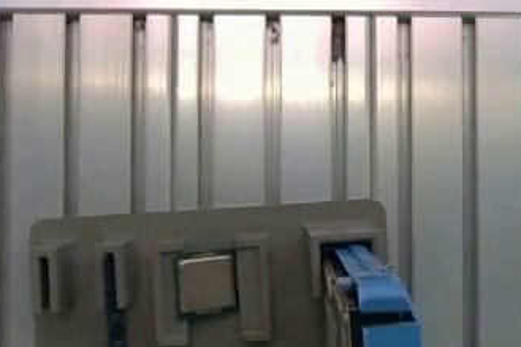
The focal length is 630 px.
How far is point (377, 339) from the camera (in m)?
0.217
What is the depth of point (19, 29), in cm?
37.4
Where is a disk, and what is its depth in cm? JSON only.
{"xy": [372, 344], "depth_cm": 21.7}
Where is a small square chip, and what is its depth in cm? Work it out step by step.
Location: (203, 279)
Endpoints: (206, 254), (206, 314)
Size in pixels = 314 − 254 = 60 px
Real size ≈ 3.4 cm
Depth = focal length × real size ÷ size in pixels = 630 × 3.4 ÷ 60 = 35.7 cm
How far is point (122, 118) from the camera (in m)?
0.375
